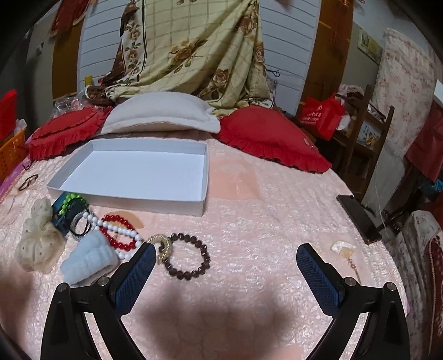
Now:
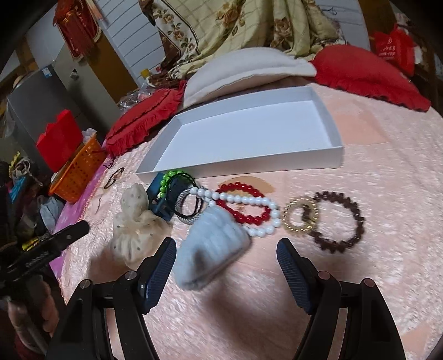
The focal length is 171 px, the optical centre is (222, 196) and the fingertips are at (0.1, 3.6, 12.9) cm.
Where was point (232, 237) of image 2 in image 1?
[104, 255]
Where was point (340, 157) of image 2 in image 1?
[203, 208]
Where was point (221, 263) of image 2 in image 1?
[95, 273]
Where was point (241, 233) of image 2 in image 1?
[111, 254]
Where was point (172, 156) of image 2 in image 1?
[78, 179]
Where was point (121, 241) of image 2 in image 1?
[28, 244]
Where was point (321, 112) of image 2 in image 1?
[204, 168]
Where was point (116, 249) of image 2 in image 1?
[23, 251]
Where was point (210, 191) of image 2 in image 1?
[97, 218]
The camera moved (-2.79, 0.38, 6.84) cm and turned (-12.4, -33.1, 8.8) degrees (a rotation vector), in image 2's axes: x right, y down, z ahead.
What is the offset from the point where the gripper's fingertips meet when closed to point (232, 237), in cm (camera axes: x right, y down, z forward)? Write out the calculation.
Same point in image 1: (104, 255)
Lens distortion: too large to triangulate
Depth by eye ~ 14.9 cm
Right of the camera = (x - centre x) * depth / focal length = (232 - 222) * 14.9 / 171 = 0.9 cm
Down from the camera = (y - centre y) * depth / focal length = (237 - 196) * 14.9 / 171 = 3.6 cm
Offset = (right, down, depth) - fingertips = (0.9, 3.6, 14.9) - (0.1, 3.6, 12.9) = (0.8, 0.0, 2.0) cm
If I closed now, would that point be between the fingertips? no
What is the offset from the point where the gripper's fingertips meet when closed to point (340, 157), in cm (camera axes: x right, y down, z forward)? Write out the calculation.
Same point in image 1: (203, 208)
Lens distortion: too large to triangulate
Depth by eye ~ 16.6 cm
Right of the camera ~ 14.2 cm
Down from the camera ~ -4.7 cm
Offset = (right, down, depth) - fingertips = (14.2, -4.7, 16.6) - (0.1, 3.6, 12.9) = (14.1, -8.3, 3.7) cm
If I closed now, would that point be between the fingertips? no
